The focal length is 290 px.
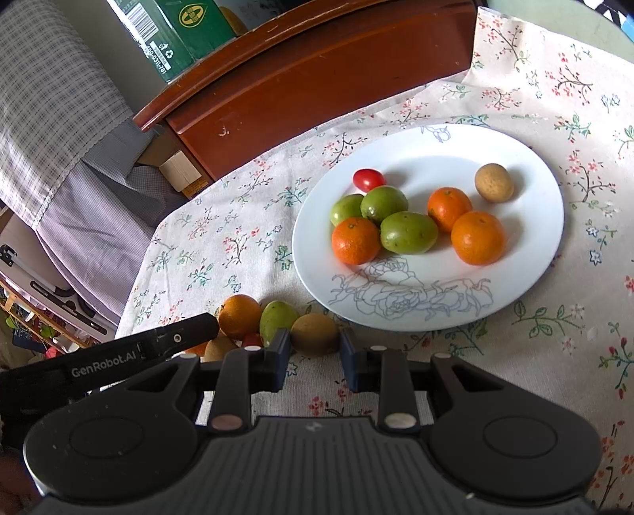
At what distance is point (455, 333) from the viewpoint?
14.1cm

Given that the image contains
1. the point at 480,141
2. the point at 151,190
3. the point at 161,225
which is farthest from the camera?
the point at 151,190

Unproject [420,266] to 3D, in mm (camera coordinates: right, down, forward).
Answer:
(66, 0, 174)

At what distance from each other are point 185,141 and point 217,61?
0.13 m

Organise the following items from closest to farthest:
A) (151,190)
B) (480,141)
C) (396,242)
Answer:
(396,242) < (480,141) < (151,190)

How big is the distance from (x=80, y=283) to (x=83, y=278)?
16 mm

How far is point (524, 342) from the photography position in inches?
4.65

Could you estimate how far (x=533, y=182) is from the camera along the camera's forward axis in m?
0.16

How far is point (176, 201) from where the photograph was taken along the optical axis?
567 millimetres

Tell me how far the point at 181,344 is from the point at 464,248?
0.17 m

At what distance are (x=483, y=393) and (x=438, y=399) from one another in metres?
0.01

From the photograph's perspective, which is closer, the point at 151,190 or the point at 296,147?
the point at 296,147

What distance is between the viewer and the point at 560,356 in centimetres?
10.2

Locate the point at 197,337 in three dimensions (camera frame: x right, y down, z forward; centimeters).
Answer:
(-6.9, 4.2, 16.3)

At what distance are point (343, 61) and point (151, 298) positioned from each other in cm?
36.3

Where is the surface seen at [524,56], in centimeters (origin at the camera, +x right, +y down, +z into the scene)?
(23.1, -23.0, 19.5)

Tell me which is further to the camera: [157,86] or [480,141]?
[157,86]

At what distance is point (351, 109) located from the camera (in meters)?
0.33

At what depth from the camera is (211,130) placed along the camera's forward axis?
34.3cm

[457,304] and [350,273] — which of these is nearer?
[457,304]

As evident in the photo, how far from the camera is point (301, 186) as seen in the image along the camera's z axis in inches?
11.89

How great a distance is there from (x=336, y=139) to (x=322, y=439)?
12.39 inches

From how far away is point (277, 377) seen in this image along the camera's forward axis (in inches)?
3.94
